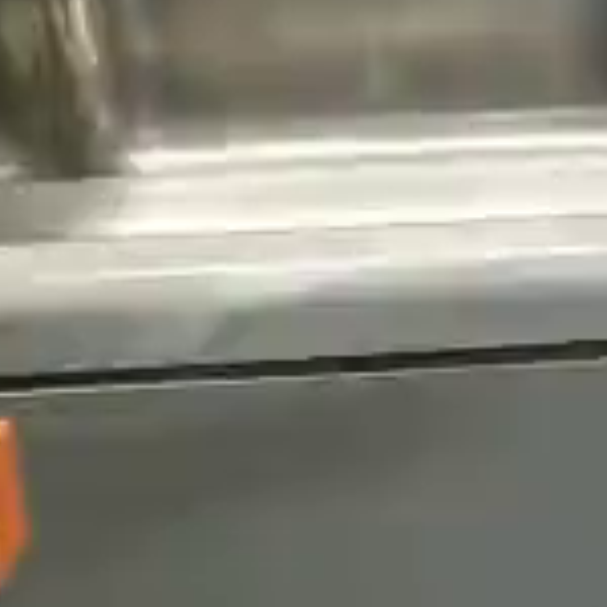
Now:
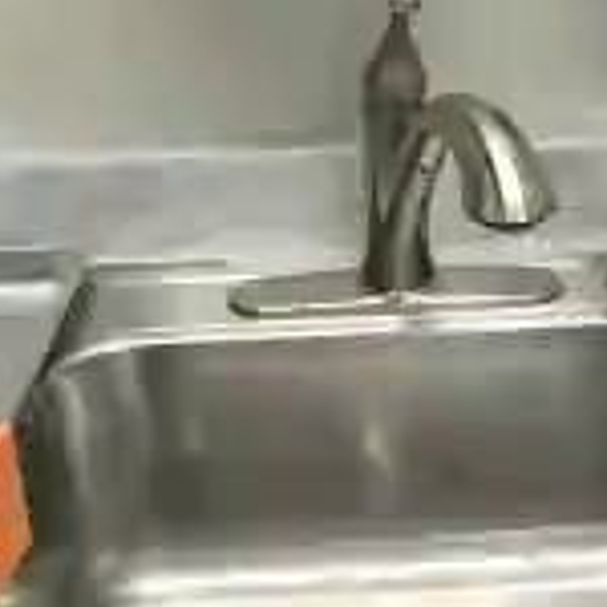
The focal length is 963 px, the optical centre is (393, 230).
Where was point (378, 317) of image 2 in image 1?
out of view
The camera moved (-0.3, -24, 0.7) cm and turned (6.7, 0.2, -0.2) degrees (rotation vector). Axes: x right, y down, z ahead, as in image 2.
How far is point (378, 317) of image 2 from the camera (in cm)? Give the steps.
Same point in image 1: out of view, so can't triangulate
Depth by eye ≈ 72.0 cm
